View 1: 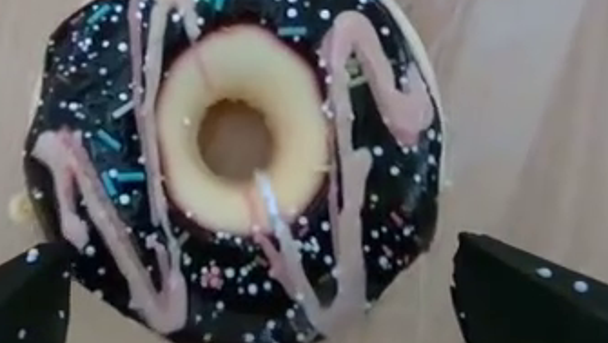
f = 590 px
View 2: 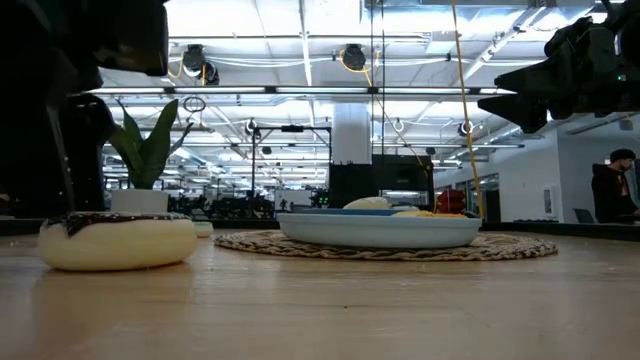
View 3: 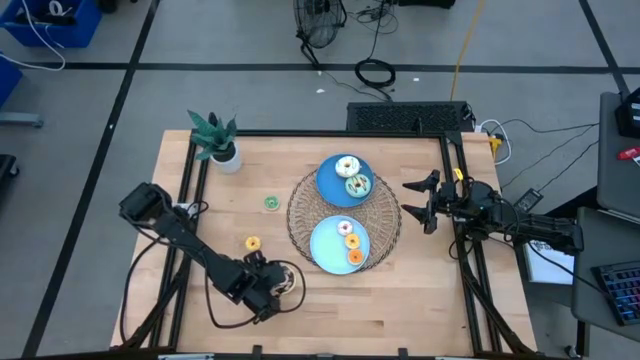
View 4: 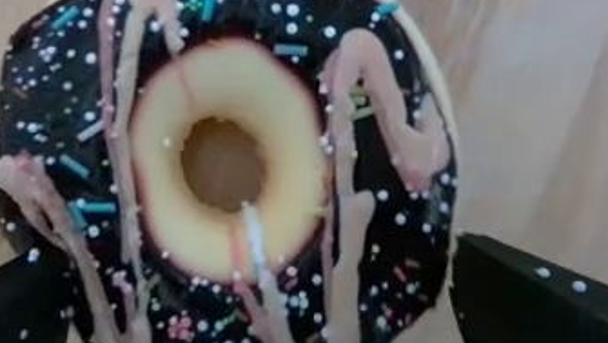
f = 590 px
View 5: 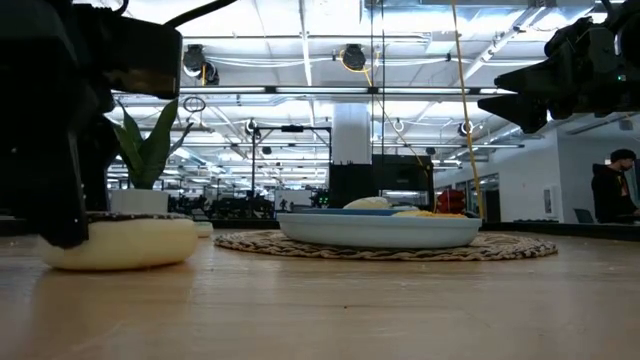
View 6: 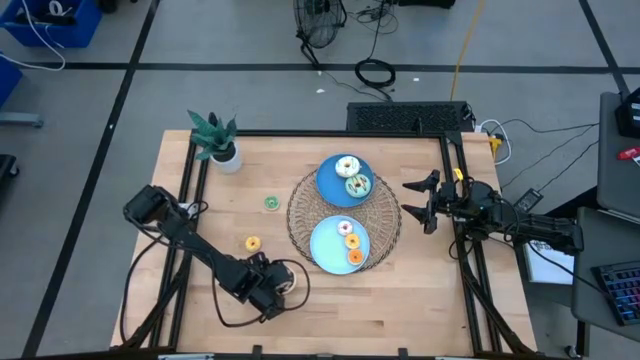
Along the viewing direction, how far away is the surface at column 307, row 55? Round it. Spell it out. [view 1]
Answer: Four inches.
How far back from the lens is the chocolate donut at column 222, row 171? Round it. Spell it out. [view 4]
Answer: Four inches.
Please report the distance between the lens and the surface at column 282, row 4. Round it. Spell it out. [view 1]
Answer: Four inches.
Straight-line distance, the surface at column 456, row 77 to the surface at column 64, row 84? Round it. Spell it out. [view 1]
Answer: Four inches.
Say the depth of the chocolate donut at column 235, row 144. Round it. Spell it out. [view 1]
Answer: Four inches.
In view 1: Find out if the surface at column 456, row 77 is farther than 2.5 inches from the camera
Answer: Yes.
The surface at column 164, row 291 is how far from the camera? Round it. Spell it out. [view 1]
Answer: Four inches.
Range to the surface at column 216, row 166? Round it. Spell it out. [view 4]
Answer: Four inches.
